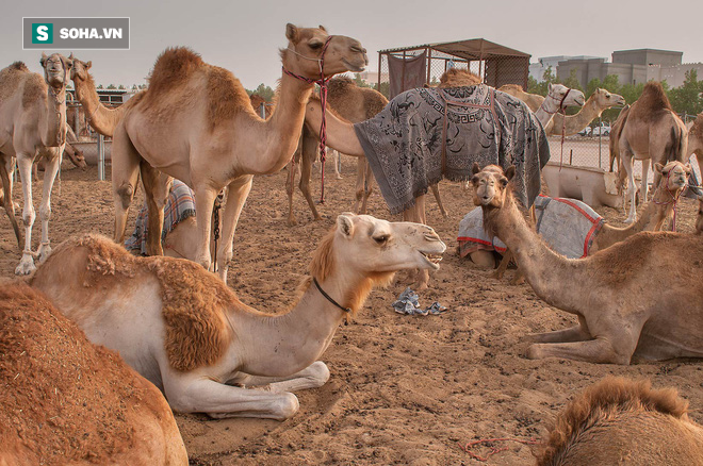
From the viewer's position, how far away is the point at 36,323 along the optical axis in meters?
2.29

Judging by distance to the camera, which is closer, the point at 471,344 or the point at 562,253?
the point at 471,344

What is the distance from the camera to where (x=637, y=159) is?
11359 millimetres

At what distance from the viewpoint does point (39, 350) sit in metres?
2.20

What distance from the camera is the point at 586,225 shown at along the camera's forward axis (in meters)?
6.69

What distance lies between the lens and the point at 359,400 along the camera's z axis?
12.1 ft

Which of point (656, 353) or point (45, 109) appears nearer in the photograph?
point (656, 353)

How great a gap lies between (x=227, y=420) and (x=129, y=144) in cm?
366

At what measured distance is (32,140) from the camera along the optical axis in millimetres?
7273

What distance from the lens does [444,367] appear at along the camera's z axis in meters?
4.29

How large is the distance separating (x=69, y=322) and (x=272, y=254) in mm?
4980

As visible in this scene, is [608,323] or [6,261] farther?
[6,261]

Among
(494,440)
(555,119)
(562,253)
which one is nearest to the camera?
(494,440)

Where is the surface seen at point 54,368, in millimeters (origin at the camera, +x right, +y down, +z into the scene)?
(-1016, 465, 2180)

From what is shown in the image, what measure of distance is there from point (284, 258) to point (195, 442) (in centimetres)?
414

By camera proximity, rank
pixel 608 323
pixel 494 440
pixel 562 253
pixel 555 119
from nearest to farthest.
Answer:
pixel 494 440 → pixel 608 323 → pixel 562 253 → pixel 555 119

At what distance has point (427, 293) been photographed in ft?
19.8

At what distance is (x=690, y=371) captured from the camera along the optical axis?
4.20 m

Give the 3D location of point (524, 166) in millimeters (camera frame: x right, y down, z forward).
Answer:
(1662, -639, 6109)

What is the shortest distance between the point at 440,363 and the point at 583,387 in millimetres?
934

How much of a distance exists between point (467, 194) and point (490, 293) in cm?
645

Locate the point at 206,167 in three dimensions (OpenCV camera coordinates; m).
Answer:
(-1.21, -0.55, 5.30)

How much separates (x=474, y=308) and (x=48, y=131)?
496 cm
